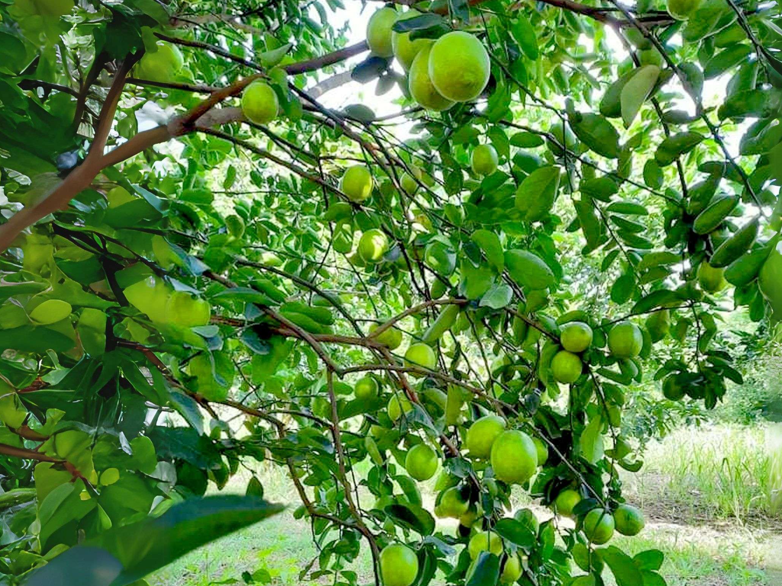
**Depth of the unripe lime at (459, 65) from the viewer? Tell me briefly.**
Somewhere near 57.3 cm.

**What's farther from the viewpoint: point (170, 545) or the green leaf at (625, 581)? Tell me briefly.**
Farther: the green leaf at (625, 581)

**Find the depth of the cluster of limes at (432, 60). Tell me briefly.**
The depth is 57.5 cm.

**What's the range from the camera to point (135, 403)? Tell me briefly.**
Close to 48.5 cm.

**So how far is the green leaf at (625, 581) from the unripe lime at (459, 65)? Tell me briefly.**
That's roughly 41.0 cm.

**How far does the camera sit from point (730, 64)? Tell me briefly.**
That's 64.4 cm.

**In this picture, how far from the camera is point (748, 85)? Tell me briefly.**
Somewhere near 63.8 cm.

